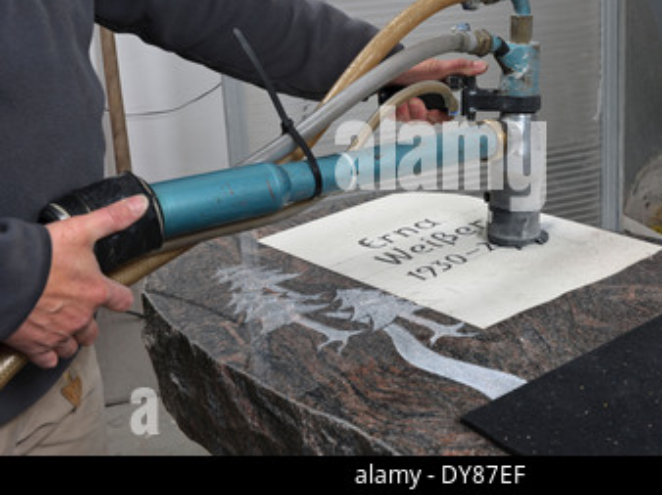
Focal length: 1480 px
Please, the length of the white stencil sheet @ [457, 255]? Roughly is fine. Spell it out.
Fifty centimetres.
